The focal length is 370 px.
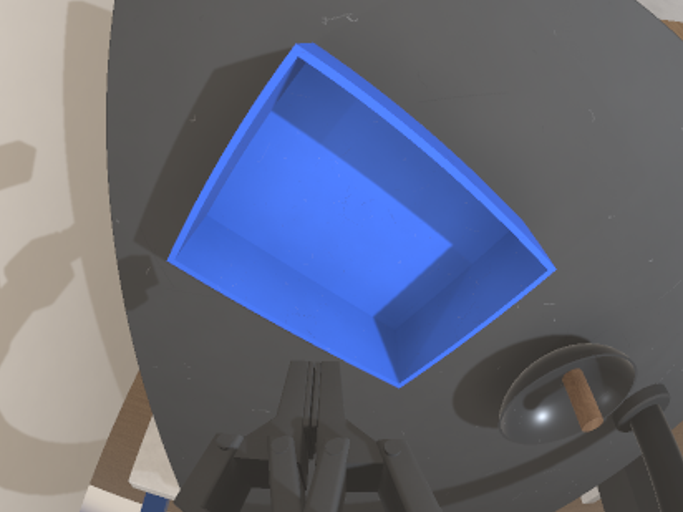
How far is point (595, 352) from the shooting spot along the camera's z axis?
0.25m

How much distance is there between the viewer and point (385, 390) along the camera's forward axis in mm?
342

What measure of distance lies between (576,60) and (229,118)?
21.3cm

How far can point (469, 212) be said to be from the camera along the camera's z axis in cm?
23.1

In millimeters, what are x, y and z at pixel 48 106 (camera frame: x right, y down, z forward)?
(-478, -256, 442)

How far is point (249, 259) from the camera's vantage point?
0.24 metres

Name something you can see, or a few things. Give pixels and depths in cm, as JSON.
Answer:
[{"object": "bin", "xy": [355, 226], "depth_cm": 24.1}, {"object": "cylinder", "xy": [582, 400], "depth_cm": 28.2}, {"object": "bowl", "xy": [549, 396], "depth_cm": 33.8}]

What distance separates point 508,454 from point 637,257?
33.2 centimetres

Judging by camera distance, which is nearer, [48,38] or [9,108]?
[9,108]

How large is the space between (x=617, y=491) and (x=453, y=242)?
5.151 feet

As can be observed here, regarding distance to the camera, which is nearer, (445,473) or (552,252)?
(552,252)

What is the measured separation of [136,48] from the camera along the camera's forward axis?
180 mm

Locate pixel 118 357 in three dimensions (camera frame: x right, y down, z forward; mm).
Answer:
(-647, 278, 906)

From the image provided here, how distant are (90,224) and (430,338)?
75.0 cm

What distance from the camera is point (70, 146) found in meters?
0.54

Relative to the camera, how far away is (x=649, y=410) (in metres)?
0.33

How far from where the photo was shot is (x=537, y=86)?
18.4cm
